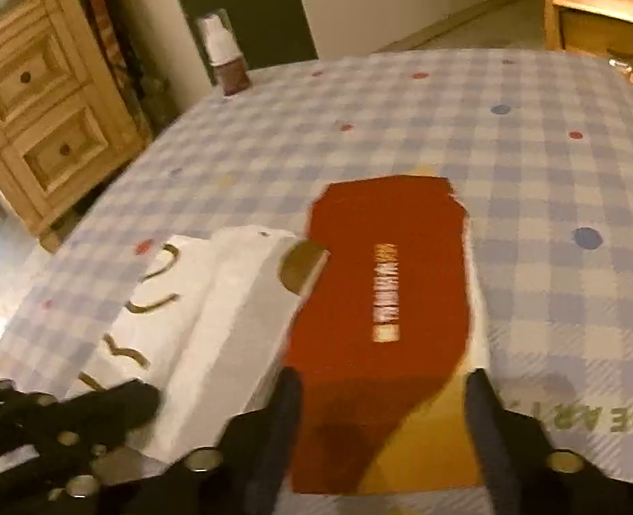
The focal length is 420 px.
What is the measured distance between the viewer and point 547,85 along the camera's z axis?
27.5 centimetres

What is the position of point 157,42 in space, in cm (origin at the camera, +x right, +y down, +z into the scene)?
(-51.8, -66.3, 112.8)

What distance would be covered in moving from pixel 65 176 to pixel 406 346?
119.4 centimetres

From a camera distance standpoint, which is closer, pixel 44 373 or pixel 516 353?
pixel 516 353

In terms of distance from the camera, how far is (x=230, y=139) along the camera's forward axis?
1.113ft

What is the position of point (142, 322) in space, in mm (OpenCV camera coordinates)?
(-92, 32, 206)

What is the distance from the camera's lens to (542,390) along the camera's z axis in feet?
0.413

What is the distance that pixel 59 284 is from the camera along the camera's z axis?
0.274 metres

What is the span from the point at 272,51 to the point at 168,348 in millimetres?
1167

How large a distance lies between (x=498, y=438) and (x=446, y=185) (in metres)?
0.154

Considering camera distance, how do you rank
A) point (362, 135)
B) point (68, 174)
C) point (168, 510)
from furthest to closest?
point (68, 174), point (362, 135), point (168, 510)

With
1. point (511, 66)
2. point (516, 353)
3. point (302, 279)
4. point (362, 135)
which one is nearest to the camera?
point (516, 353)

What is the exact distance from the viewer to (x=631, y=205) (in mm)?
169

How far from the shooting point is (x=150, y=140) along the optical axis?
1295 mm

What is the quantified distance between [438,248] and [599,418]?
9.8 cm

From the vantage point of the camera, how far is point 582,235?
0.166 meters

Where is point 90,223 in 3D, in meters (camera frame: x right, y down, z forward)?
(-0.194, -0.030, 0.324)

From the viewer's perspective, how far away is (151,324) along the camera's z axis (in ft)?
0.663

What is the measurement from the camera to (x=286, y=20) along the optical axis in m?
1.128

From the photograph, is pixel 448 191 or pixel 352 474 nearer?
pixel 352 474

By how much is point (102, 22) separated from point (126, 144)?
475mm

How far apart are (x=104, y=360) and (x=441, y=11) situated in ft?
6.038
